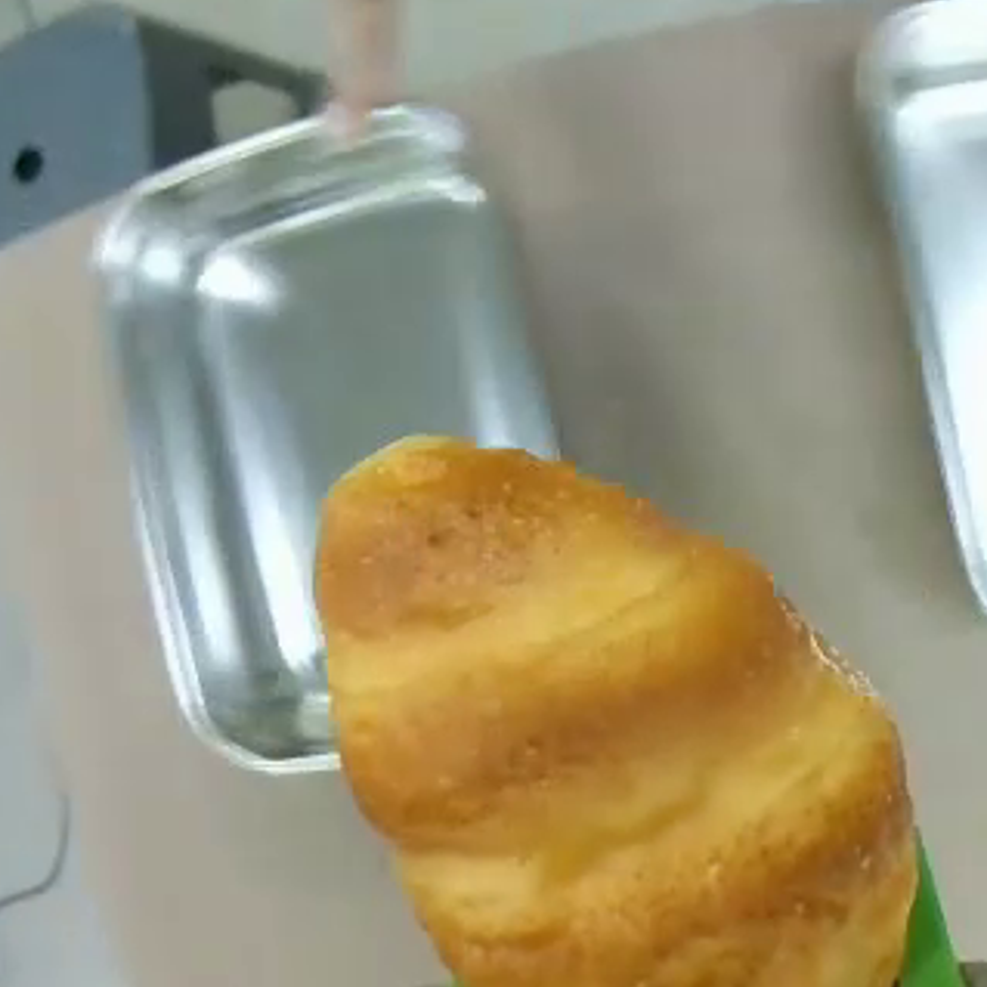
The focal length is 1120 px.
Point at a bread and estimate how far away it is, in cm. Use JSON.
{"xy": [635, 790], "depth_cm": 10.2}
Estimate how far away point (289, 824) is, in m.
0.394
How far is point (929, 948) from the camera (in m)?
0.120
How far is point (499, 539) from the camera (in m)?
0.102
